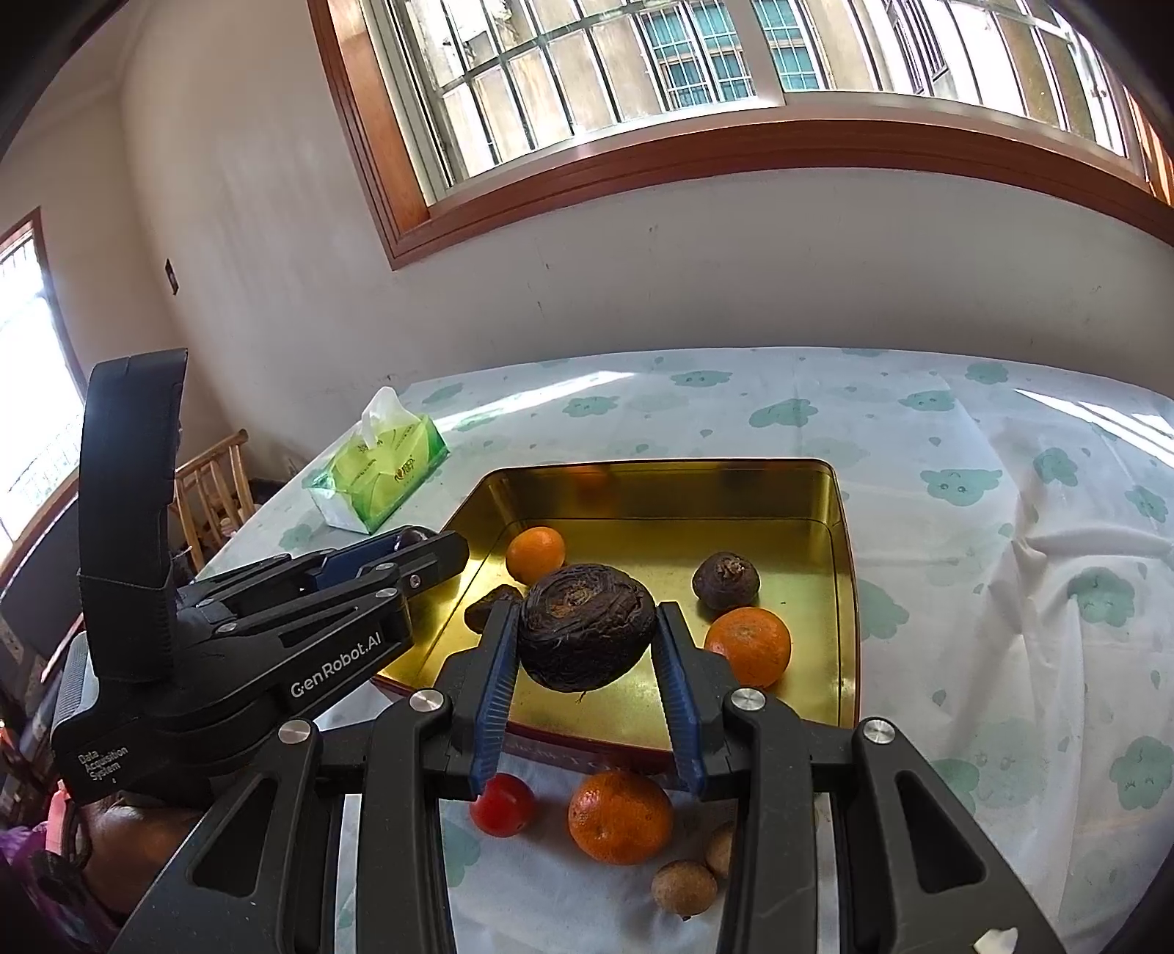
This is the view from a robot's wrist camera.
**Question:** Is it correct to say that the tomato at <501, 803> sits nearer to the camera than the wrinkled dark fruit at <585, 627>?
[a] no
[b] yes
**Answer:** a

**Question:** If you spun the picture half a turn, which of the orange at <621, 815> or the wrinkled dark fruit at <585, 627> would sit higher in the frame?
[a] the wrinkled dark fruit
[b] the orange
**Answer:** b

